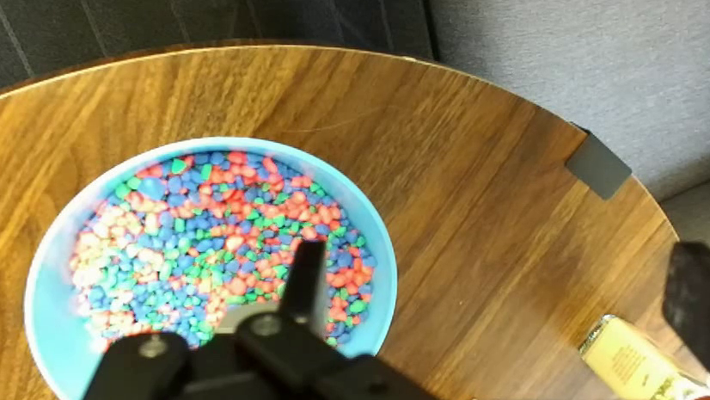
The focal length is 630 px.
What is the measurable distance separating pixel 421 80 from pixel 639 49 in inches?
32.67

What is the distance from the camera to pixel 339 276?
0.34m

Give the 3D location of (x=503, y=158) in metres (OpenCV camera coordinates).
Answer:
(0.095, -0.026, 0.398)

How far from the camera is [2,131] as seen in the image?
0.32 meters

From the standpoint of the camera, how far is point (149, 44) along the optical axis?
1252mm

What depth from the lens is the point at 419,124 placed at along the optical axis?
14.69 inches

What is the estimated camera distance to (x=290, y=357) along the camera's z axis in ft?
0.35

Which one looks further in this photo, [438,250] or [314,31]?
[314,31]

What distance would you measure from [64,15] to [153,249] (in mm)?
1043

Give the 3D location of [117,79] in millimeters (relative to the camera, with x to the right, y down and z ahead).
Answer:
(-119, -60, 320)

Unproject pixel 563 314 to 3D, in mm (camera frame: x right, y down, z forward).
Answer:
(156, 86, 467)

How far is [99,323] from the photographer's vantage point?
12.87 inches

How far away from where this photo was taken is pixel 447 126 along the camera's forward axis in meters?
0.38

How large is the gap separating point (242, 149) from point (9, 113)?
115 mm

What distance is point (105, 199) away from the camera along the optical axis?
0.30 meters

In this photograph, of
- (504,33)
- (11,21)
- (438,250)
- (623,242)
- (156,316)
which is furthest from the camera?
(11,21)

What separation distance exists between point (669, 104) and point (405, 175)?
90.7 centimetres

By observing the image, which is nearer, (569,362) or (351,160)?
(351,160)

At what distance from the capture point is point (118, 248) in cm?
31.4

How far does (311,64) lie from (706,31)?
3.204ft

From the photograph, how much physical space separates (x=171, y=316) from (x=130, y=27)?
1023 mm

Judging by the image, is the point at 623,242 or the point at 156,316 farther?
the point at 623,242

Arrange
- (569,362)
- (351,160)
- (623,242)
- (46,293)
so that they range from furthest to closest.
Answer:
(569,362) > (623,242) > (351,160) > (46,293)
